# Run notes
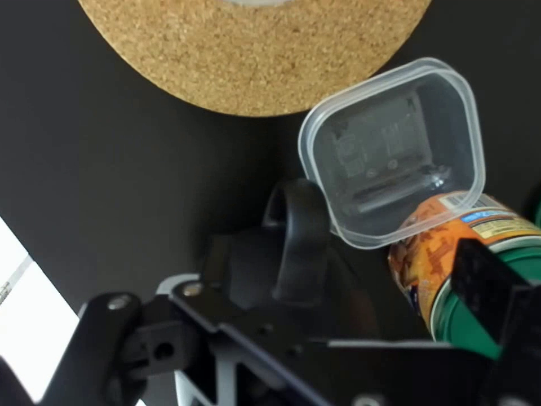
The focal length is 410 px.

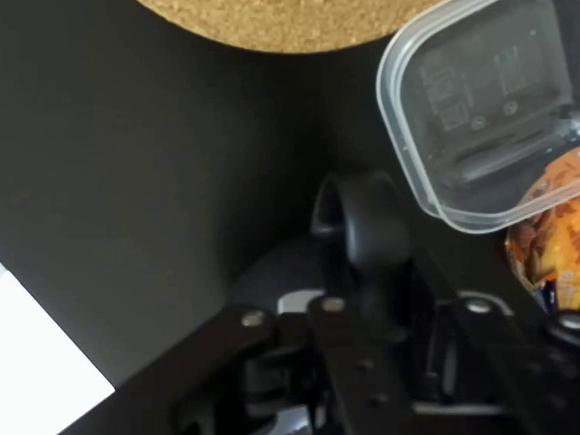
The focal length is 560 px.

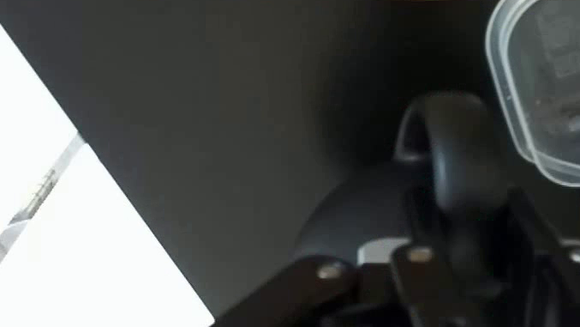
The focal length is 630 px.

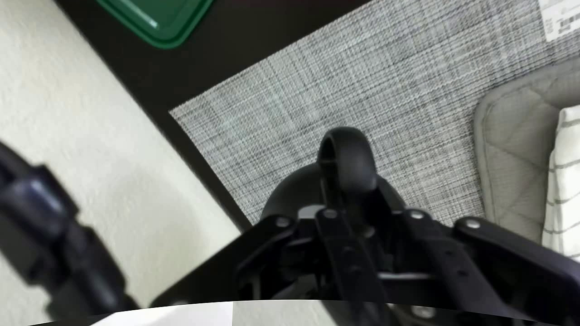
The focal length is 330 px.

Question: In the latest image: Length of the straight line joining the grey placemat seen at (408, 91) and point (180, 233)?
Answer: Approximately 10.0 in

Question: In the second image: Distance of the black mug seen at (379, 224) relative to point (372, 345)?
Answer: Approximately 2.3 in

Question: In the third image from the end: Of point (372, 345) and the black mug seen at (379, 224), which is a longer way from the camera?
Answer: The black mug seen at (379, 224)

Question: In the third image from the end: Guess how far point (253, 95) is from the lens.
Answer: Approximately 8.5 in

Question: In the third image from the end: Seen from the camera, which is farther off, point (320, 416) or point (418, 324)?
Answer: Point (418, 324)

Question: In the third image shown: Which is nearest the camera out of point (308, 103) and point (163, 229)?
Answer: Point (308, 103)

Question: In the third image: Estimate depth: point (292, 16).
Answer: Approximately 9.6 in

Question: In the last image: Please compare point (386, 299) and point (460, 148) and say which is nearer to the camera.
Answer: Point (386, 299)

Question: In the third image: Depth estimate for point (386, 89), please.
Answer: Approximately 10.2 in

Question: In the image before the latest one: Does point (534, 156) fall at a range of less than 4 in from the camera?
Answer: Nope

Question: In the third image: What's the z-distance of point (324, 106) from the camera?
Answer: Approximately 10.4 in

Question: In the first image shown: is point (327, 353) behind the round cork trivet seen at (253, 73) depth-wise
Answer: Nope

